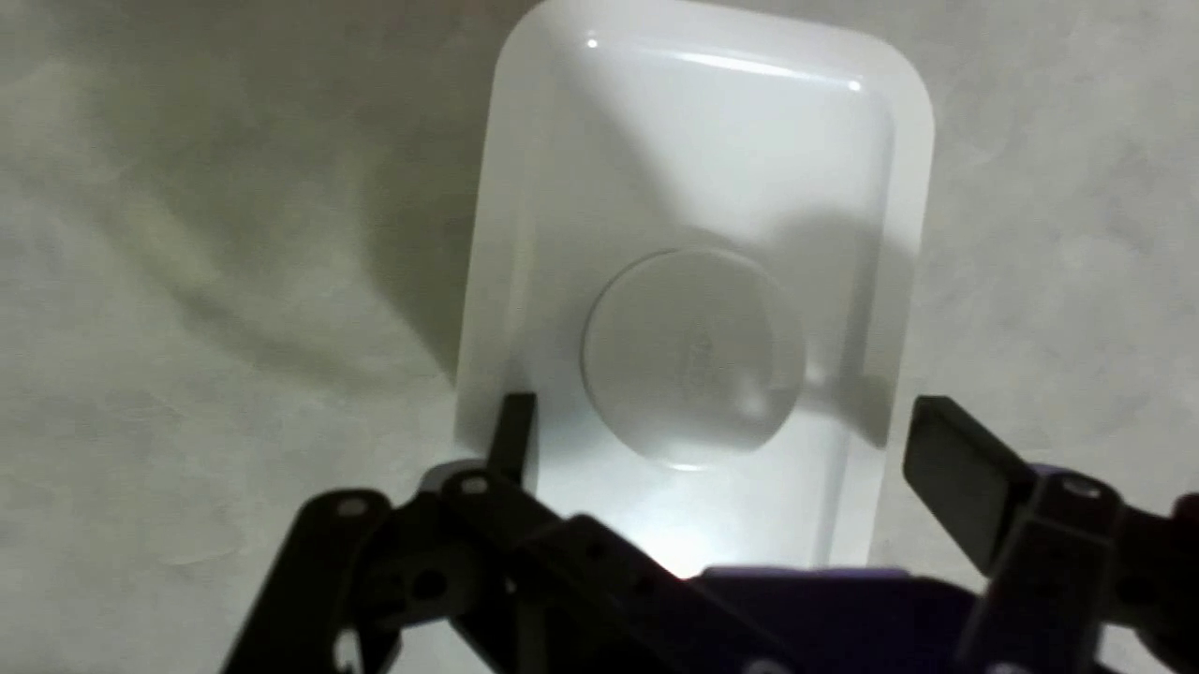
Measured across, the round button comes to 5.5 centimeters.
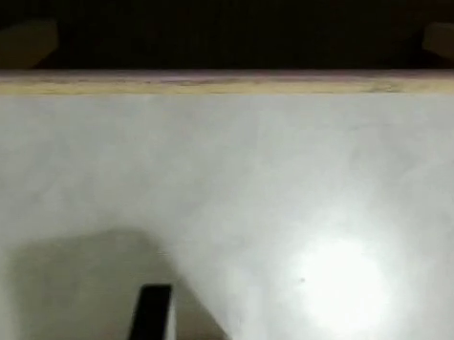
Measured across, the bright glare comes to 6.1 centimeters.
